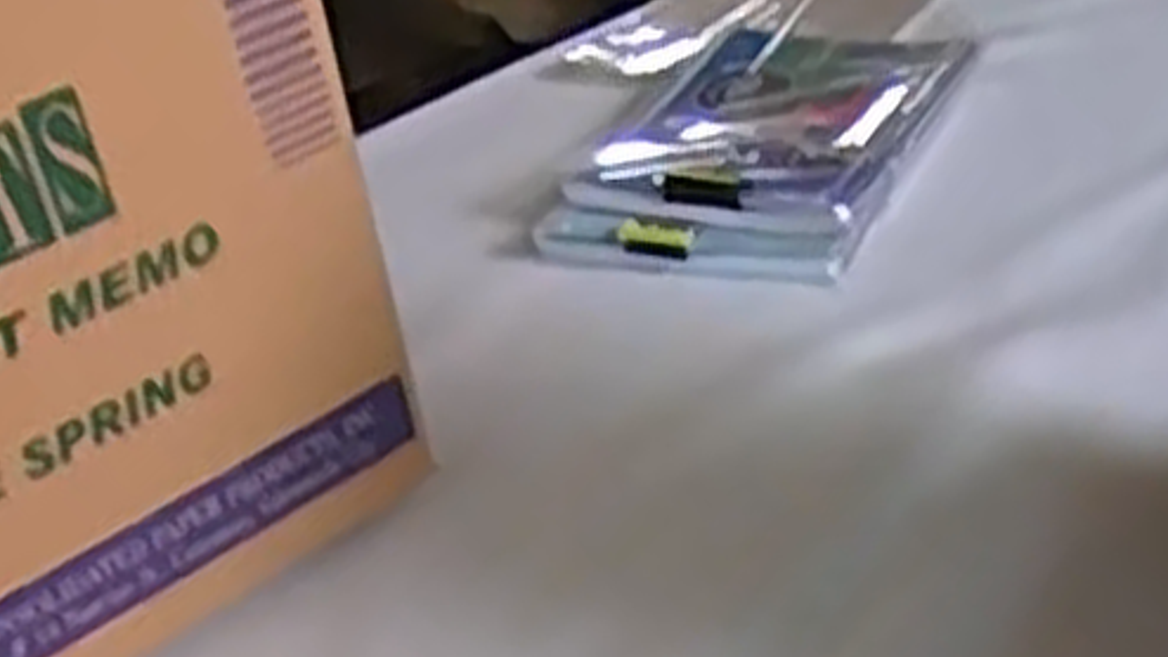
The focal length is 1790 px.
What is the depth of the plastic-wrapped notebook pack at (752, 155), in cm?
94.2
